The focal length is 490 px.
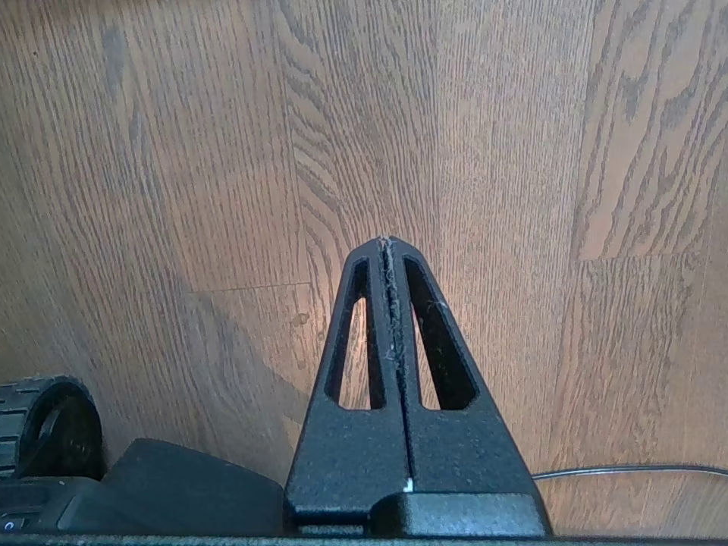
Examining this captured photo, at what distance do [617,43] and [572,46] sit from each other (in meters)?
0.036

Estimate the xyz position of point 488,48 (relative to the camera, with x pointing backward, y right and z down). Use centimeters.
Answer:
(-39.5, 9.9, -18.0)

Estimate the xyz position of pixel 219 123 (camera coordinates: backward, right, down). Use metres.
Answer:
(-0.413, -0.125, -0.128)

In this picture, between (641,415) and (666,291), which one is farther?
(641,415)

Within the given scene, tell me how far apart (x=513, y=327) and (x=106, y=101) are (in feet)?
1.404

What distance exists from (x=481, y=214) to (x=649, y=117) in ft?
0.519

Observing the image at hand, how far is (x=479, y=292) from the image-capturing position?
479 millimetres

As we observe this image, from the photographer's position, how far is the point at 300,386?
0.522m

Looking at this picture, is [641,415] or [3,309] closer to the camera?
[3,309]

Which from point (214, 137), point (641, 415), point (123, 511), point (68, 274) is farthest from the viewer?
point (641, 415)

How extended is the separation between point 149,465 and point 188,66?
0.372m

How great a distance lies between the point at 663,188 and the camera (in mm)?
446

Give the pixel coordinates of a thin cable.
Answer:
[654,469]

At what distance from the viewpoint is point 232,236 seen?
0.454 meters

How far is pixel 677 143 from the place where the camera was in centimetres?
43.1

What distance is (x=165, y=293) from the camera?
47.5cm

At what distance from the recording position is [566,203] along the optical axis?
0.446m

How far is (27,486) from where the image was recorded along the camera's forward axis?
347 millimetres
